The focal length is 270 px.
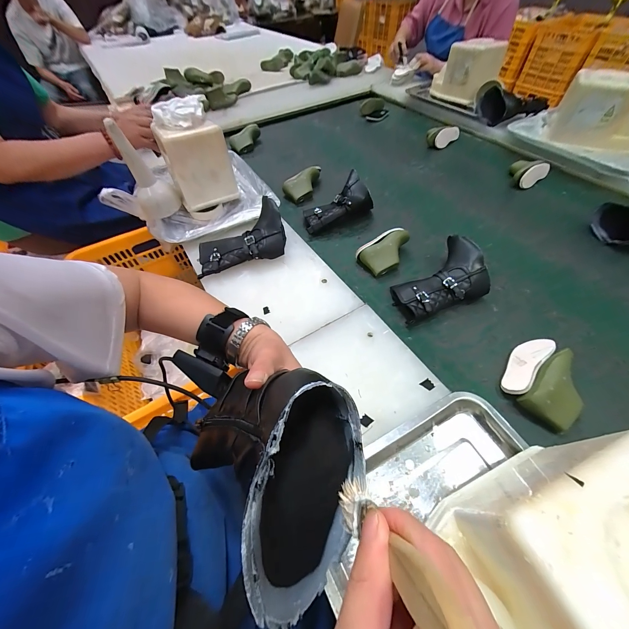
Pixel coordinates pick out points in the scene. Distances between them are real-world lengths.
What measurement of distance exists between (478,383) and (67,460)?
20.53 inches

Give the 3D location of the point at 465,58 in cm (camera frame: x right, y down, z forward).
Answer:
(54.8, -92.8, 98.4)

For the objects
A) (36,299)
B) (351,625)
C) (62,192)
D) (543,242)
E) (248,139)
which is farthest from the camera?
(248,139)

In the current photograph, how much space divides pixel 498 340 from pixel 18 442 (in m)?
0.618

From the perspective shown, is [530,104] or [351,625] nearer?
[351,625]

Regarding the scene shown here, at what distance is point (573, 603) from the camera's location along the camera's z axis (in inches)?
6.41

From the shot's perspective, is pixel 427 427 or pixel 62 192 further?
pixel 62 192

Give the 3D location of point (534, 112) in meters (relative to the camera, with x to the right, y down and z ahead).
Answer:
(0.787, -0.723, 0.969)

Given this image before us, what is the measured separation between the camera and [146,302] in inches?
12.58

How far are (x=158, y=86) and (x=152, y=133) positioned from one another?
27.40 inches

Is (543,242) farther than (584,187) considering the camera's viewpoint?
No

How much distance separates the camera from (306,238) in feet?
2.277

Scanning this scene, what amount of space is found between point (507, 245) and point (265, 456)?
0.752 metres

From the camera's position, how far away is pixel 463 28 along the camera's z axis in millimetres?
1289

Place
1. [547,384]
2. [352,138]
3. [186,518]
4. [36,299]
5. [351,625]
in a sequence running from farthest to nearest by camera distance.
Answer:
[352,138] → [547,384] → [186,518] → [36,299] → [351,625]

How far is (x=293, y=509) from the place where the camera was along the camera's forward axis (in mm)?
180

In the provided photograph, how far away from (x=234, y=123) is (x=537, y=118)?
1.080 meters

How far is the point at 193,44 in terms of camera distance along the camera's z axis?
157.9 centimetres

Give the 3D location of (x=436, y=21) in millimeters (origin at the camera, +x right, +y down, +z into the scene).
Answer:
(598, -1437, 1328)

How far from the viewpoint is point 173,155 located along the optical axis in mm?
602

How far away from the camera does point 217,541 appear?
273 millimetres

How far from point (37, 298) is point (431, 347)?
0.525 m

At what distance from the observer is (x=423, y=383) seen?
0.419 m
